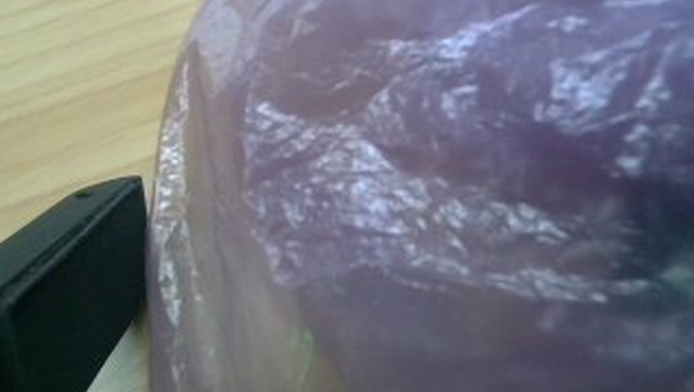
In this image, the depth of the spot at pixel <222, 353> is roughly 7.8 cm.
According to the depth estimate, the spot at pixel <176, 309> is 8.1 cm from the camera.
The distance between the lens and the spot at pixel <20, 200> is 10.4 cm.
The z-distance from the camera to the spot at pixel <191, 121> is 9.2 cm.
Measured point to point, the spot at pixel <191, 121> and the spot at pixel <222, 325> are 3.9 cm apart.
